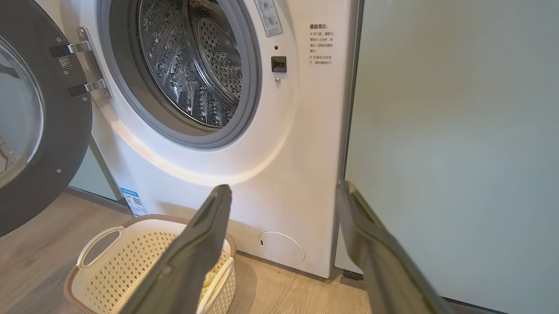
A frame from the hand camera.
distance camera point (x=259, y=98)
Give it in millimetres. About 413 millimetres.
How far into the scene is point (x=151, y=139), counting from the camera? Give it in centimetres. About 57.1 centimetres.
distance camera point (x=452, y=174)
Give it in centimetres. Around 33.9 centimetres.
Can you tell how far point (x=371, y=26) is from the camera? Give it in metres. 0.286 metres.
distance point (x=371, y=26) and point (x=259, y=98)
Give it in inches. Somewhere around 7.6 inches.
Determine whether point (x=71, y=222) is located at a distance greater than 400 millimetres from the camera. yes
